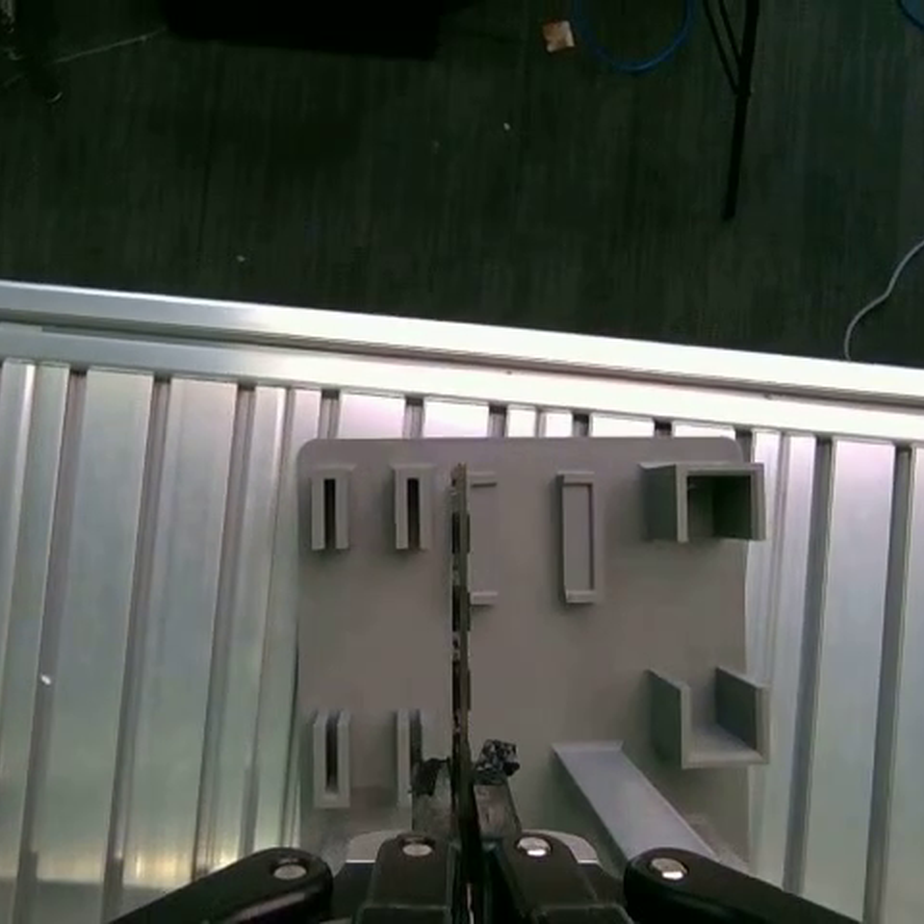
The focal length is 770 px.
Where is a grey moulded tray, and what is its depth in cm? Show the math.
Pixel: (607, 626)
Endpoints: (299, 650), (744, 647)
Apparent span = √((744 - 299)² + (650 - 647)²) = 445 px
Actual span ≈ 20.6 cm
Depth = focal length × actual span / apparent span = 770 × 20.6 / 445 = 35.6 cm
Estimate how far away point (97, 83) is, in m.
1.18
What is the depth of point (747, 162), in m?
1.22
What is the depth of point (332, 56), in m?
1.19
